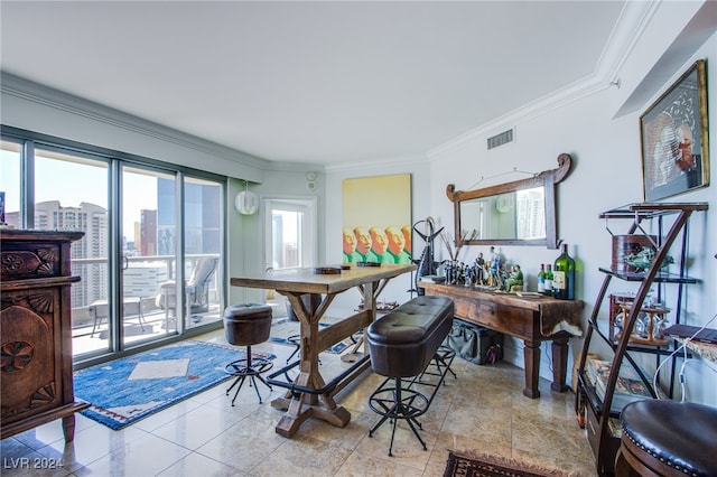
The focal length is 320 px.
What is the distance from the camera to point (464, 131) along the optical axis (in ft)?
12.4

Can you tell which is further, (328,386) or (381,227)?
(381,227)

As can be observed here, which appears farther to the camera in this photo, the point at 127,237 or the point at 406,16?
the point at 127,237

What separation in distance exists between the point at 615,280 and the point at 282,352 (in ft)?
10.5

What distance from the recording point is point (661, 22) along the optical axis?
1626mm

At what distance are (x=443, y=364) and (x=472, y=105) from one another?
8.04 ft

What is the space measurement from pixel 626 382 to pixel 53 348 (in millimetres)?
3397

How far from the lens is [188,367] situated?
10.5 ft

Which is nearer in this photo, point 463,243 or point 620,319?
point 620,319

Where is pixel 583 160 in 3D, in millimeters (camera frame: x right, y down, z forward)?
(1823, -632, 2629)

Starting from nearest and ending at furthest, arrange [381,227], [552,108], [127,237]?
[552,108] < [127,237] < [381,227]

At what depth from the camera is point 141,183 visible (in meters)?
3.84

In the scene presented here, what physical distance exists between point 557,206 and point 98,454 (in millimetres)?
3760

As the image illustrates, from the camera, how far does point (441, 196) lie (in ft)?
14.2

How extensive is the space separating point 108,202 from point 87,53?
5.66ft

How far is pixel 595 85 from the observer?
2.49m

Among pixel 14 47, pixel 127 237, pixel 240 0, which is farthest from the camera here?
pixel 127 237

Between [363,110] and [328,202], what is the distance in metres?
2.42

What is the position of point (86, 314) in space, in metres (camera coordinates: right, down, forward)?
(-2.90, 0.81, 3.45)

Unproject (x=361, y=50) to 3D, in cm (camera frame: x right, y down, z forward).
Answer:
(2, -127, 219)

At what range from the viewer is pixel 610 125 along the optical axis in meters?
2.42

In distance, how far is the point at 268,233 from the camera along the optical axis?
5.28 m

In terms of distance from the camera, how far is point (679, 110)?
166 cm
